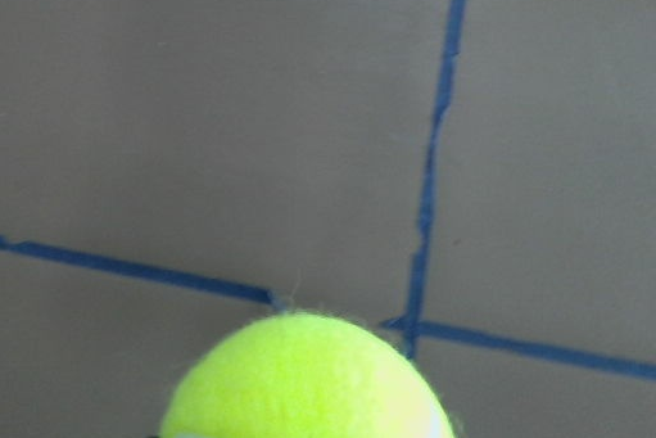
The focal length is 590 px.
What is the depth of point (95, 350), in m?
0.39
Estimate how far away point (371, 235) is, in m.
0.38
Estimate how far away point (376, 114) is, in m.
0.39
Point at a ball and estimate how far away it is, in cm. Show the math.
Position in the image: (301, 382)
Endpoints: (180, 383), (426, 383)
Size in pixels = 426 - 180 = 246 px
Actual size: about 6.2 cm
Depth = focal length * actual size / size in pixels = 590 * 6.2 / 246 = 14.9 cm
